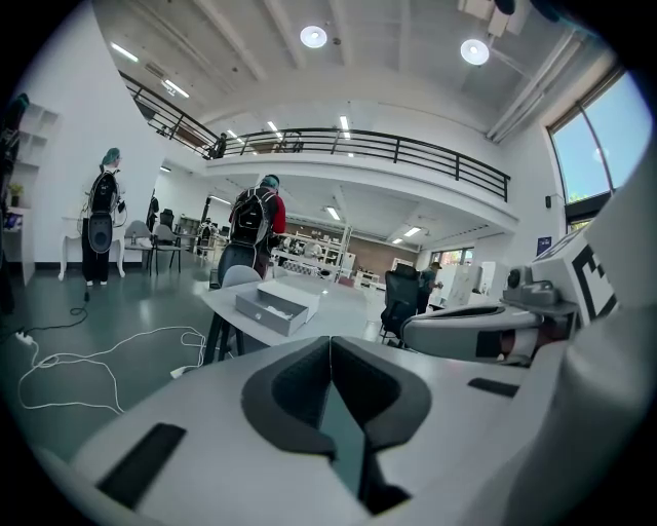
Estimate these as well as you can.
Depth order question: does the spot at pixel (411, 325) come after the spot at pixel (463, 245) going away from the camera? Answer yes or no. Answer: No
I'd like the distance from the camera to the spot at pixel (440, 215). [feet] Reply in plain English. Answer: Close to 10.3 ft.
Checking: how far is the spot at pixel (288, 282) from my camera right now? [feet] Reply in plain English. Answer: Its depth is about 3.7 ft.
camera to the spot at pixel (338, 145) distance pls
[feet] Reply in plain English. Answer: Maybe 9.2 ft.
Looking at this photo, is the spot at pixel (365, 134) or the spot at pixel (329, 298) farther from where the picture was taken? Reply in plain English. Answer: My answer is the spot at pixel (365, 134).
